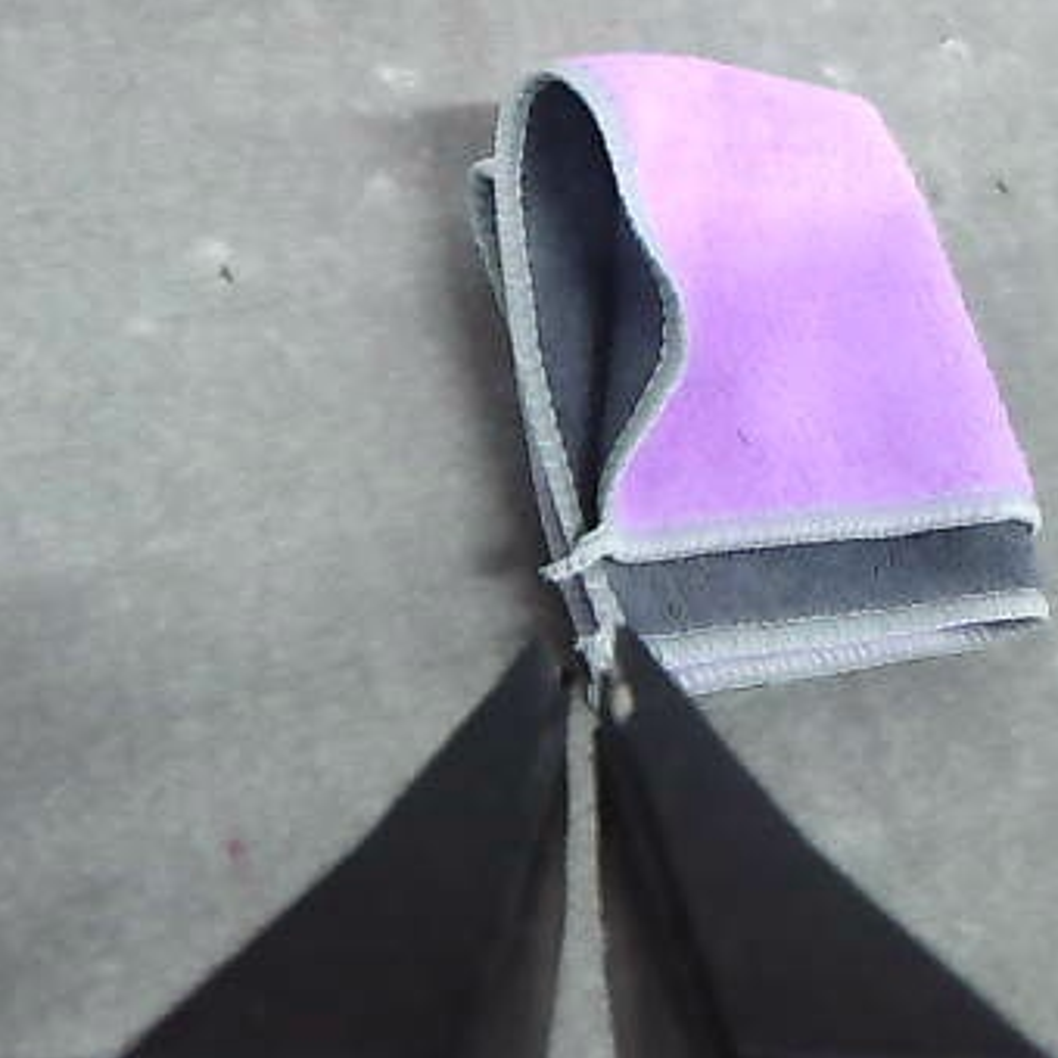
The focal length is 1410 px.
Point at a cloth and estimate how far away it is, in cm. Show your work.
Position in the image: (782, 480)
Edge pixels: (691, 60), (820, 669)
Size in pixels = sqrt((820 - 691)**2 + (669 - 60)**2) = 623 px
True size ~ 13.6 cm
Depth = focal length * true size / size in pixels = 1410 * 13.6 / 623 = 30.8 cm
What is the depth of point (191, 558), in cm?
26.2
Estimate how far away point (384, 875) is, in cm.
8.5
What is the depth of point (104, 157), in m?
0.294
